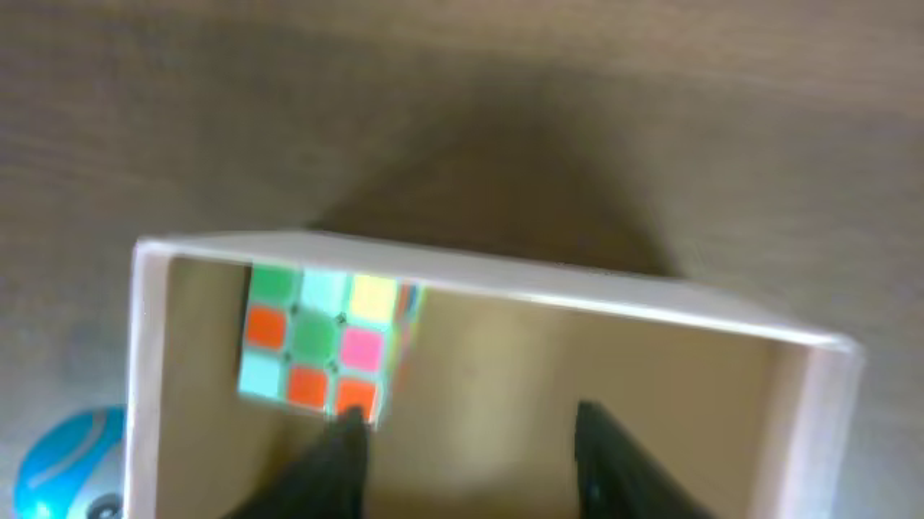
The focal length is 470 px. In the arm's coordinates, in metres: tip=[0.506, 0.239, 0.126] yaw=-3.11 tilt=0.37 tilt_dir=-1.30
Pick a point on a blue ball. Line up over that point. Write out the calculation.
Blue ball: pixel (68, 477)
Where the gripper would land: (484, 313)
Error right in the picture ≈ -0.173 m
Error up in the picture ≈ -0.066 m
Picture right, in the arm's axes = (cos(yaw), sin(yaw)) = (cos(-3.11), sin(-3.11)) = (-1.000, -0.032)
Picture up, in the arm's axes = (-sin(yaw), cos(yaw)) = (0.032, -1.000)
Move = error right × picture right + error up × picture up = -0.173 × (-1.000, -0.032) + (-0.066) × (0.032, -1.000) = (0.171, 0.072) m
Target = tip + move = (0.506, 0.239) + (0.171, 0.072) = (0.677, 0.311) m
Distance to move = √(0.171² + 0.072²) = 0.186 m
Lined up before moving (within 0.02 m)? 0.186 ≥ 0.02, so no
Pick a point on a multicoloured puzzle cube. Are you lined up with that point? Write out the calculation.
Multicoloured puzzle cube: pixel (332, 319)
Where the gripper would land: (484, 313)
Error right in the picture ≈ -0.053 m
Error up in the picture ≈ 0.007 m
Picture right, in the arm's axes = (cos(yaw), sin(yaw)) = (cos(-3.11), sin(-3.11)) = (-1.000, -0.032)
Picture up, in the arm's axes = (-sin(yaw), cos(yaw)) = (0.032, -1.000)
Move = error right × picture right + error up × picture up = -0.053 × (-1.000, -0.032) + 0.007 × (0.032, -1.000) = (0.053, -0.005) m
Target = tip + move = (0.506, 0.239) + (0.053, -0.005) = (0.559, 0.234) m
Distance to move = √(0.053² + (-0.005)²) = 0.053 m
Lined up (within 0.02 m)? 0.053 ≥ 0.02, so no
